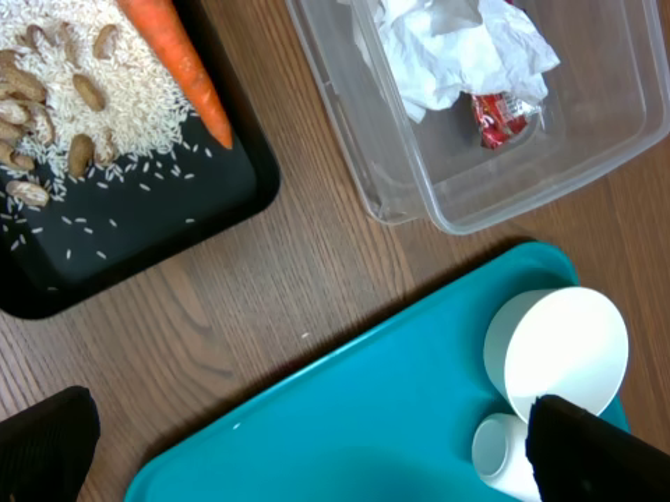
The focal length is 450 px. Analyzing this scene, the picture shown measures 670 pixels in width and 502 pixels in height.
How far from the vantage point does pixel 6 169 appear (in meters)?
0.272

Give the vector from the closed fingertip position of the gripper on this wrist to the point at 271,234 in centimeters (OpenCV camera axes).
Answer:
(-4.2, -4.6, 23.9)

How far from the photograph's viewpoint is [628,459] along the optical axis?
0.069 metres

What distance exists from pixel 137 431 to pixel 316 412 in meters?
0.133

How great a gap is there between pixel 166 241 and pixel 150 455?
0.158m

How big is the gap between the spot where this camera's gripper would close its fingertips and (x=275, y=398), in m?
0.266

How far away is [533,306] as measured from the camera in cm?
35.6

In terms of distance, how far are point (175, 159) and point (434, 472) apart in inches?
13.22

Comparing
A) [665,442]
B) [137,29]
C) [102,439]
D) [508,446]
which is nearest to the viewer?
[137,29]

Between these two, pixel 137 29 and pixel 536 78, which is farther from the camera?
pixel 536 78

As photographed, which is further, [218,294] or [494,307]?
[494,307]

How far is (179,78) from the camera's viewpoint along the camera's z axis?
28.4 centimetres

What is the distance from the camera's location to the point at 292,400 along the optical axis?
35.0 cm

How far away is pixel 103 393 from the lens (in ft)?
1.017

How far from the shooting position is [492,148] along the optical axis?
348 mm

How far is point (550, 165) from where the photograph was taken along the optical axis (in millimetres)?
384

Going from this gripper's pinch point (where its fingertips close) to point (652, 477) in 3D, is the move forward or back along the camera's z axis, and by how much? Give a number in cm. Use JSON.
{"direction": "back", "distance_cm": 3.0}

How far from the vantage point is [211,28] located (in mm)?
304

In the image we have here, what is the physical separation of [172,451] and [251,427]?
59mm

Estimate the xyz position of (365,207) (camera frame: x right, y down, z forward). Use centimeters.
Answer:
(2.3, -3.4, 35.4)

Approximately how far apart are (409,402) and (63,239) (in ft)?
0.957

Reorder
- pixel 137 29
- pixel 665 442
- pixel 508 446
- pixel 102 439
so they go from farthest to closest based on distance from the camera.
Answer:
pixel 665 442
pixel 508 446
pixel 102 439
pixel 137 29

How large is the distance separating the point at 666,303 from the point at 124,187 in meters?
0.508

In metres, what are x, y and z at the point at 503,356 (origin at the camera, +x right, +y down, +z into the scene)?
(0.130, 0.082, 0.356)

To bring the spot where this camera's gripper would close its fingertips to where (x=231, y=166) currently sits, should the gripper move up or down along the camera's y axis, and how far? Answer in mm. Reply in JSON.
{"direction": "up", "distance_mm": 93}

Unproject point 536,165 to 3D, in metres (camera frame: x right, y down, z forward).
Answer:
(0.169, -0.072, 0.388)

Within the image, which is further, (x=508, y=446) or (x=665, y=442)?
(x=665, y=442)
